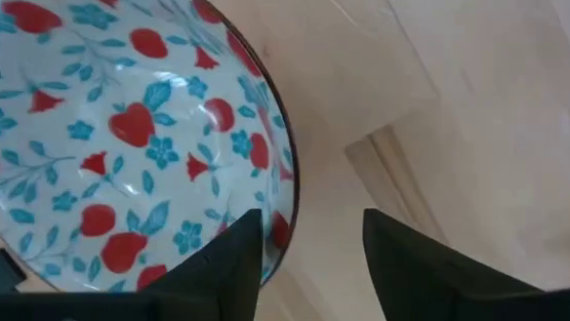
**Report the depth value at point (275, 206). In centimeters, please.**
~9.8cm

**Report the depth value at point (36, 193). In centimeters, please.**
~12.9cm

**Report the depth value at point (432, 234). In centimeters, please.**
~14.3cm

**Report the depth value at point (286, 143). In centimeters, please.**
~8.8cm

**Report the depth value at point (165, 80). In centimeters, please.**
~13.7cm

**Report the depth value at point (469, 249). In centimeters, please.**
~14.2cm

